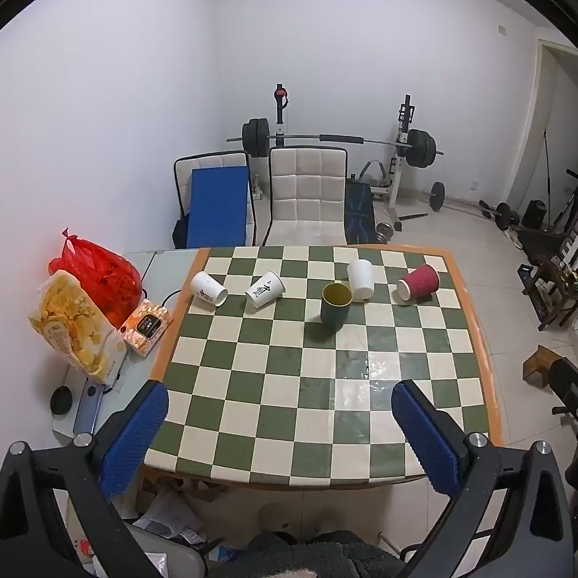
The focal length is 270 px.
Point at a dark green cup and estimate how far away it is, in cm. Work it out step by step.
Location: (337, 298)
Edges: (328, 329), (340, 283)
Apparent size = √((340 − 328)² + (329 − 283)²) = 48 px
Real size ≈ 11.6 cm
Depth = focal length × real size ÷ apparent size = 270 × 11.6 ÷ 48 = 65.2 cm
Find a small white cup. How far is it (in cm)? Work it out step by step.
Location: (359, 270)
Edges: (358, 259), (363, 300)
Apparent size = √((363 − 358)² + (300 − 259)²) = 41 px
Real size ≈ 11.3 cm
Depth = focal length × real size ÷ apparent size = 270 × 11.3 ÷ 41 = 74.4 cm
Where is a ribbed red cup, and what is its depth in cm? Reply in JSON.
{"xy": [418, 283], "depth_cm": 67.5}
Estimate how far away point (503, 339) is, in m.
1.381
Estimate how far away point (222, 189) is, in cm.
125.2
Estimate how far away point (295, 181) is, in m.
1.326
